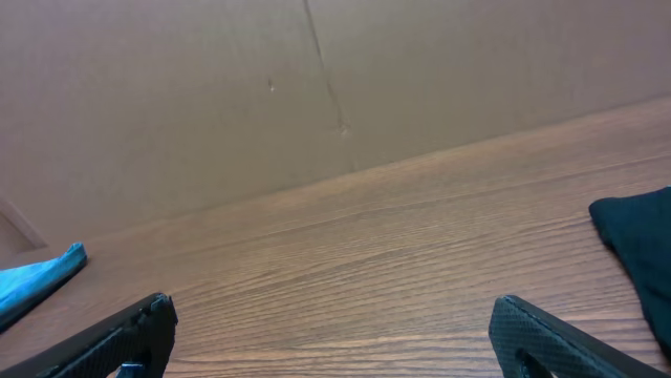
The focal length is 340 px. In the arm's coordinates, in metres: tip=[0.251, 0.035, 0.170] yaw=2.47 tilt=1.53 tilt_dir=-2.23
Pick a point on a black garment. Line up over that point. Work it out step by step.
Black garment: pixel (632, 218)
Where the gripper would land: below the image
Offset right in the image: about 0.223 m
Offset up in the image: about 0.185 m
Image right, in the arm's axes = (cos(yaw), sin(yaw)) = (cos(2.47), sin(2.47)) = (-0.783, 0.622)
Image up, in the arm's axes = (-sin(yaw), cos(yaw)) = (-0.622, -0.783)
Move = offset right * image right + offset up * image up = 0.223 * (-0.783, 0.622) + 0.185 * (-0.622, -0.783) = (-0.290, -0.006) m
New position = tip + move = (0.251, 0.035) + (-0.290, -0.006) = (-0.039, 0.029) m
Distance to move = sqrt((-0.290)^2 + (-0.006)^2) = 0.290 m
Lined up before the move (within 0.02 m)? 0.290 >= 0.02, so no
